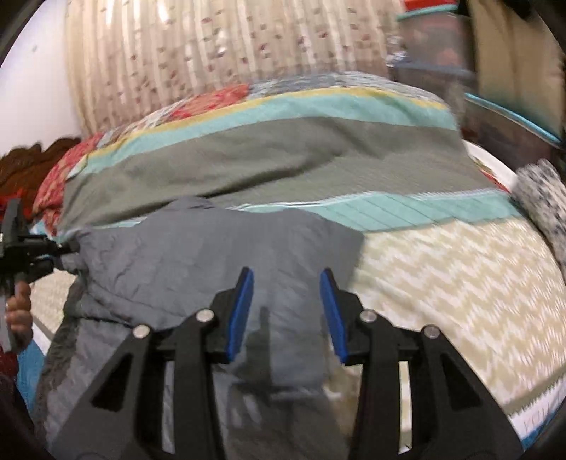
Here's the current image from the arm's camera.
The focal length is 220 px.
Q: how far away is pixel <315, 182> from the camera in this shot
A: The camera is 0.431 m from pixel <315, 182>.
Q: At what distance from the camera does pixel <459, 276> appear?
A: Around 0.193 m.
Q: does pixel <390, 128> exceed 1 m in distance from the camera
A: no
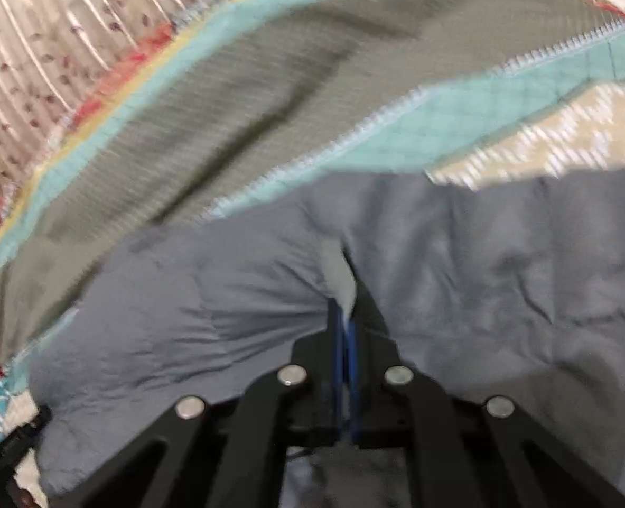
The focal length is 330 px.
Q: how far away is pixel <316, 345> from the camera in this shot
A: The camera is 0.100 m from pixel <316, 345>.
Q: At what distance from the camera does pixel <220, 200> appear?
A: Around 0.354 m.
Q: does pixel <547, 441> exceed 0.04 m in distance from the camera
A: yes
